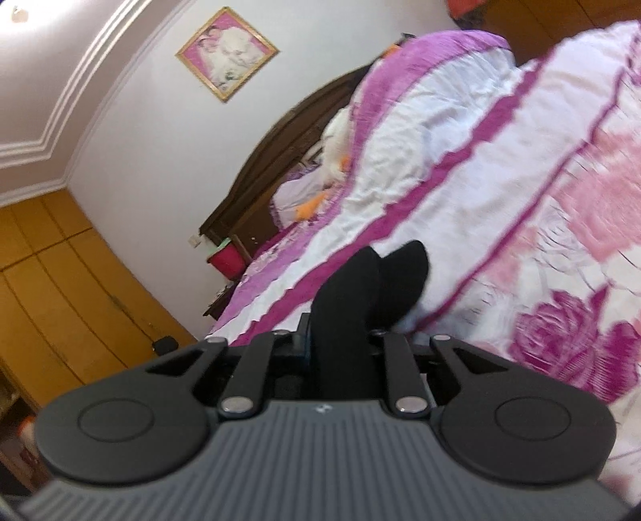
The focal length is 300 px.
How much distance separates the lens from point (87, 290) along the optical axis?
1.866 metres

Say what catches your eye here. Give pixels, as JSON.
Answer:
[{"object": "black garment", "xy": [360, 296]}]

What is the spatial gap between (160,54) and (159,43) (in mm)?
113

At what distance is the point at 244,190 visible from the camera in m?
2.119

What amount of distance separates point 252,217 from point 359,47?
4.851 feet

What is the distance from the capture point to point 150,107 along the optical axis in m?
1.972

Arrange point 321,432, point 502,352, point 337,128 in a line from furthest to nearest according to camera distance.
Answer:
point 337,128, point 502,352, point 321,432

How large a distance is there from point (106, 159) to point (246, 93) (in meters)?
1.489

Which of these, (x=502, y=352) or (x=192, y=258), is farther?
(x=192, y=258)

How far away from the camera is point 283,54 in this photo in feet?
6.022

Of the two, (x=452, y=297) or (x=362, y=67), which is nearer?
(x=452, y=297)

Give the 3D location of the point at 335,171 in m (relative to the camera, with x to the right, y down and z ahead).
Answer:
(0.049, -0.390, 1.484)

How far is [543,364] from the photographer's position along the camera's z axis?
0.123 metres

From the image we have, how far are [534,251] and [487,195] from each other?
0.380 ft

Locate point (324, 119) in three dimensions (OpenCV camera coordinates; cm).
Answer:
(-0.5, -89.9, 195.2)

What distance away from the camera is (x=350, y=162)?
1171mm

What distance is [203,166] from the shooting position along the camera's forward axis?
2.124m

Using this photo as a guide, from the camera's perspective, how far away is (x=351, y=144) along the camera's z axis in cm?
116.2
